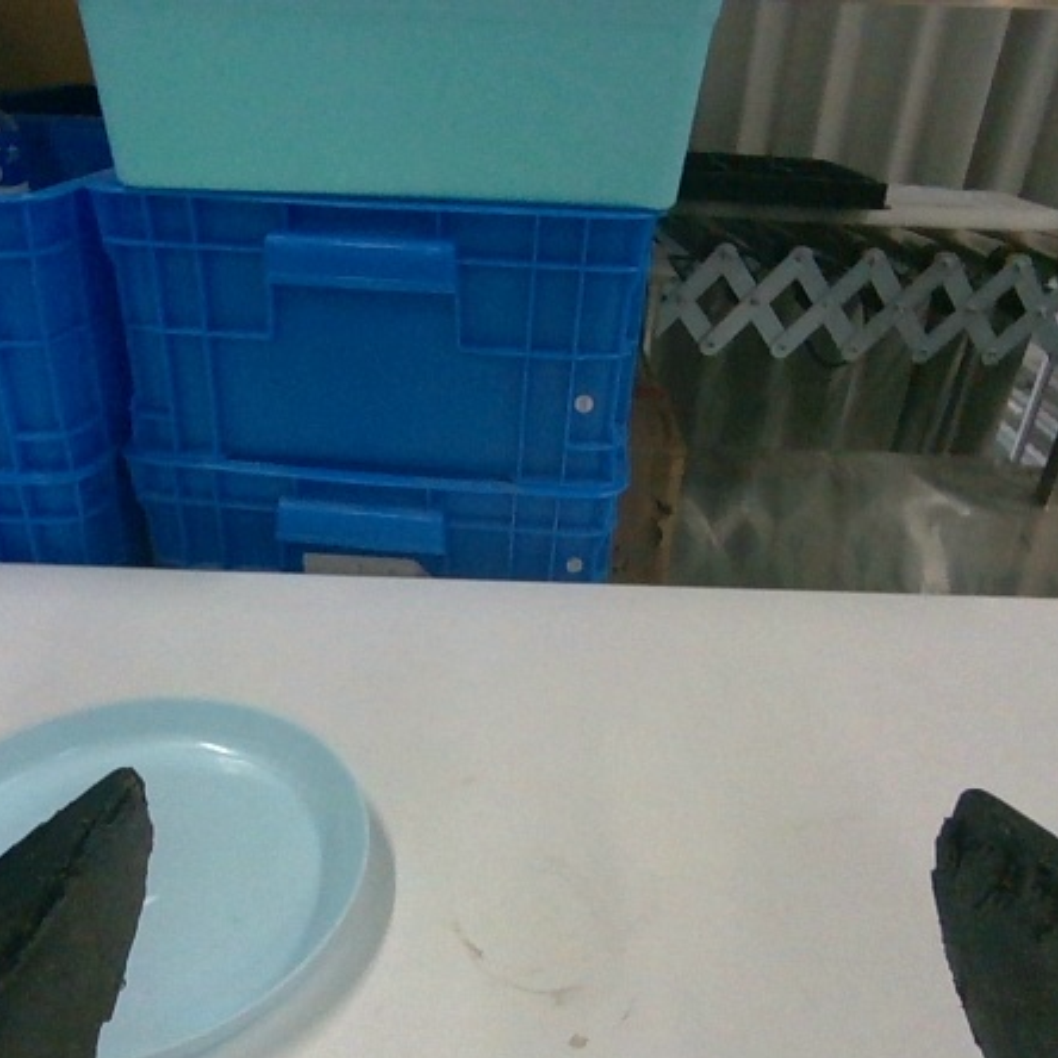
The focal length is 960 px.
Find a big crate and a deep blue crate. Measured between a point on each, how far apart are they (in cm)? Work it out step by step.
Big crate: at (268, 518), depth ≈ 60.8 cm
Deep blue crate: at (380, 334), depth ≈ 54.6 cm
Offset across the image ≈ 12.6 cm
Depth offset = 60.8 - 54.6 = 6.2 cm
Distance = √(offset across the image² + depth offset²) = √(12.6² + 6.2²) = 14.0 cm
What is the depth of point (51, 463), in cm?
56.5
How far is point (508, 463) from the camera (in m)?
0.58
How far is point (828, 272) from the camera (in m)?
1.47
